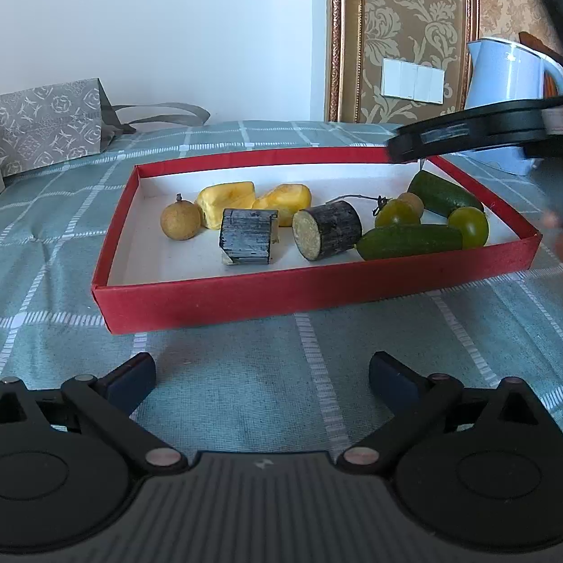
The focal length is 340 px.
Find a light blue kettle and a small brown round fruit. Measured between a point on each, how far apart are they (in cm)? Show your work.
Light blue kettle: pixel (508, 70), depth ≈ 36.3 cm
Small brown round fruit: pixel (179, 217), depth ≈ 22.9 cm
Offset across the image ≈ 54.9 cm
Depth offset = 36.3 − 22.9 = 13.4 cm
Total distance = √(offset across the image² + depth offset²) = √(54.9² + 13.4²) = 56.5 cm
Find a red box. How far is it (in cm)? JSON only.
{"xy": [267, 290], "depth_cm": 17.0}
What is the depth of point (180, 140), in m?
0.48
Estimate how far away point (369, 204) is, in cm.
29.2
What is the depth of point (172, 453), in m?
0.06
